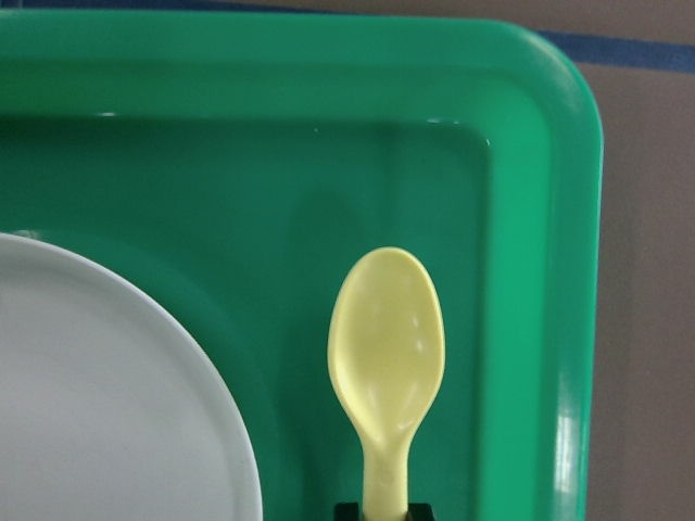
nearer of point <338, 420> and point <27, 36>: point <27, 36>
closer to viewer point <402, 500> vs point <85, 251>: point <402, 500>
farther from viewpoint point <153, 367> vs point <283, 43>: point <153, 367>
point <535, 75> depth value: 14.8 centimeters
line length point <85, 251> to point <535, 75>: 15.3 centimeters
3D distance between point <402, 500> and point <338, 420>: 3.7 centimeters
